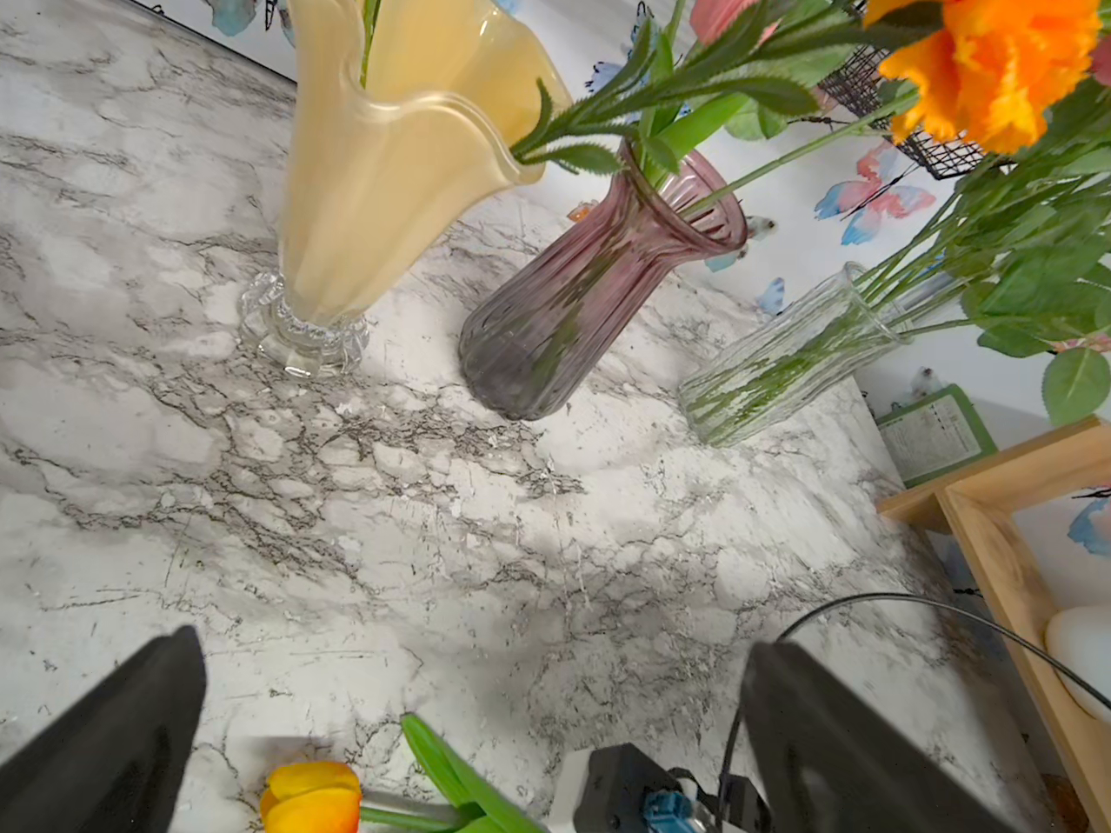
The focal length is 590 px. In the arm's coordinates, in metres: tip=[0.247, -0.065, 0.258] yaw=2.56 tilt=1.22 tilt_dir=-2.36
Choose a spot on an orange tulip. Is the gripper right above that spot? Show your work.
Orange tulip: at (313, 801)
Where the gripper would land: (193, 790)
Error right in the image ≈ 0.039 m
Error up in the image ≈ -0.005 m
Image right, in the arm's axes = (cos(yaw), sin(yaw)) = (cos(2.56), sin(2.56)) = (-0.836, 0.549)
Image up, in the arm's axes = (-sin(yaw), cos(yaw)) = (-0.549, -0.836)
Move = error right × image right + error up × image up = 0.039 × (-0.836, 0.549) + (-0.005) × (-0.549, -0.836) = (-0.030, 0.026) m
Goal = tip + move = (0.247, -0.065) + (-0.030, 0.026) = (0.217, -0.039) m
Length of the move = √((-0.030)² + 0.026²) = 0.040 m
Lined up (within 0.02 m)? 0.040 ≥ 0.02, so no
